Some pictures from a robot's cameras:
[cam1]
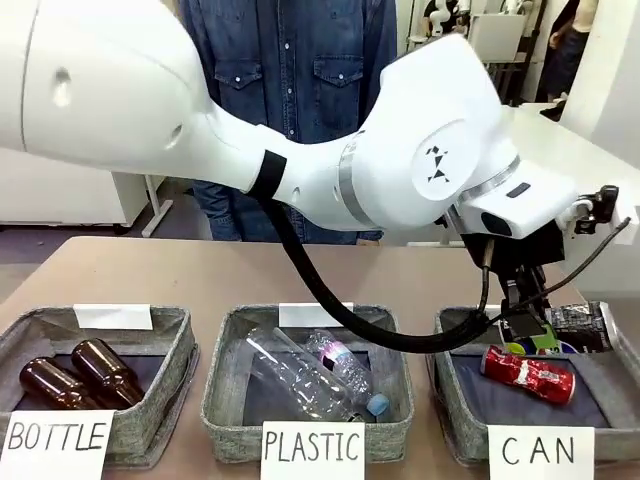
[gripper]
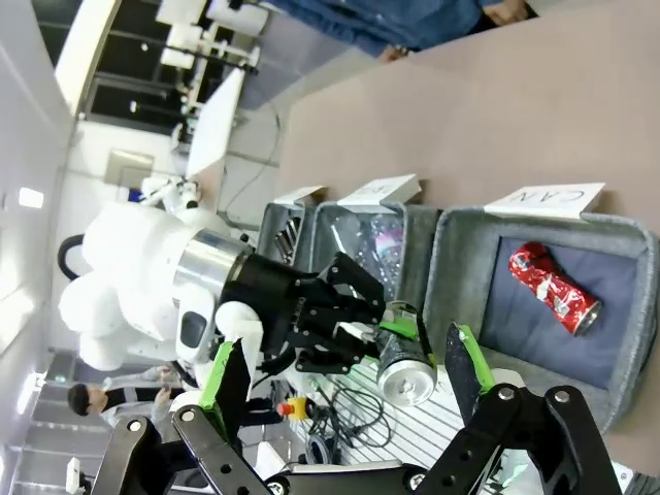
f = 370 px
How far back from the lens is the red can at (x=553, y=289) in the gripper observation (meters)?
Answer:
approximately 0.39 m
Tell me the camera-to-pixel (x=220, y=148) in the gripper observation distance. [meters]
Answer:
approximately 2.02 m
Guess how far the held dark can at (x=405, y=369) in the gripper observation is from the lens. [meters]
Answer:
approximately 0.30 m
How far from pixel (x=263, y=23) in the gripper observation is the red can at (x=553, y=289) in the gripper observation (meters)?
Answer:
approximately 5.21 m
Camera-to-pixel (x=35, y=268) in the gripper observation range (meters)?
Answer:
approximately 3.80 m
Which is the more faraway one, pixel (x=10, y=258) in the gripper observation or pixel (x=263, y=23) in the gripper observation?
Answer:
pixel (x=263, y=23) in the gripper observation
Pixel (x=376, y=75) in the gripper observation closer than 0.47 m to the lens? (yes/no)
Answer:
no
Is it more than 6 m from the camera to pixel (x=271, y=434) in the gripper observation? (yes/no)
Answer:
no
